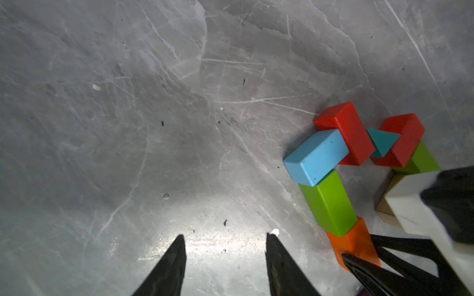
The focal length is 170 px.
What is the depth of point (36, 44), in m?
0.126
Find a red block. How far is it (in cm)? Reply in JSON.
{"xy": [339, 117], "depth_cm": 16.9}
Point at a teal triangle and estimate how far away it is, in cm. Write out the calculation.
Position in the image: (384, 139)
Edge pixels: (378, 157), (383, 131)
Span in the image = sqrt((383 - 378)**2 + (157 - 131)**2) = 26 px
Actual span ~ 2.8 cm
Distance = focal length * actual span / span in the image = 170 * 2.8 / 26 = 18.3 cm
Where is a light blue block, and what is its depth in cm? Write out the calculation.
Position in the image: (320, 153)
Edge pixels: (292, 178), (341, 136)
Span in the image = sqrt((341 - 292)**2 + (178 - 136)**2) = 65 px
Actual span ~ 6.4 cm
Distance = focal length * actual span / span in the image = 170 * 6.4 / 65 = 16.7 cm
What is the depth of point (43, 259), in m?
0.125
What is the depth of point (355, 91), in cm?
21.4
